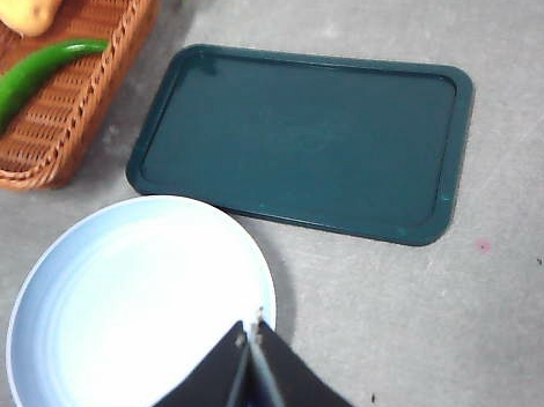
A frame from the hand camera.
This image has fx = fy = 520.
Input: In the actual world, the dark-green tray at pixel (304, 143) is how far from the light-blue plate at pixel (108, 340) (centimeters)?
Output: 22.0
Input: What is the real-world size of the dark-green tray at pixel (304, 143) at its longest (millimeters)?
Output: 270
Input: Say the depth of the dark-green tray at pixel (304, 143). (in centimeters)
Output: 43.0
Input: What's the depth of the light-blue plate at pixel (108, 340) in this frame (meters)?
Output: 0.394
